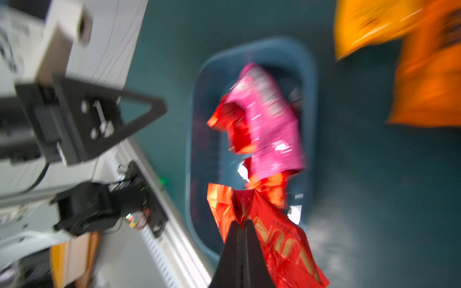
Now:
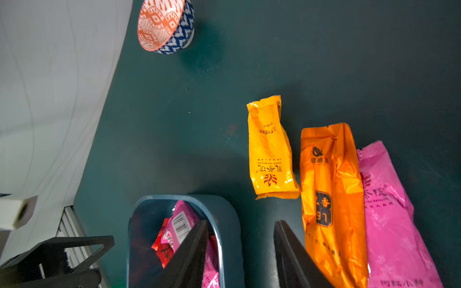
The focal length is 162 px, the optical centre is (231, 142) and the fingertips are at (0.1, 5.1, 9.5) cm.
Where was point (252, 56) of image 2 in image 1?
out of view
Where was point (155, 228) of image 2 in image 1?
[211, 105]
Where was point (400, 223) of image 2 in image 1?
out of view
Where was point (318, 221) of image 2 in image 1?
[451, 42]
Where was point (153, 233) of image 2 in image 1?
[210, 109]
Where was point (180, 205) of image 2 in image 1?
[249, 68]
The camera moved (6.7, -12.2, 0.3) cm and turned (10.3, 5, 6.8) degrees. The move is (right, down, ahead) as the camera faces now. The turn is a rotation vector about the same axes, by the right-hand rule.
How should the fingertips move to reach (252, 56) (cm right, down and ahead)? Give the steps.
Same point in image 1: out of view, so can't triangulate
Depth by eye ≈ 24.6 cm
Right of the camera ≈ 3.2 cm
Down from the camera ≈ -12.2 cm
From the fingertips = (right, down, depth) − fingertips = (3.2, -12.2, 24.6) − (0.1, 5.1, 9.5) = (3.1, -17.3, 15.1) cm
Between the fingers? no
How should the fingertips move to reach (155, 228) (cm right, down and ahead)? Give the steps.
Same point in image 1: (211, 105)
Lens distortion: small, but non-square pixels can throw off triangulation
Depth by eye ≈ 25.0 cm
Right of the camera ≈ -11.8 cm
Down from the camera ≈ 12.4 cm
From the fingertips = (right, down, depth) − fingertips = (-11.8, 12.4, 25.0) − (0.1, 5.1, 9.5) = (-11.9, 7.3, 15.5) cm
Between the fingers? no
